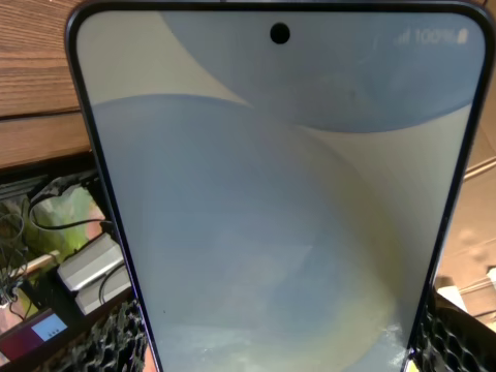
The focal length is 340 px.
The phone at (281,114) is how far from the camera? Roughly is fine. Don't use digits.
=> Six centimetres
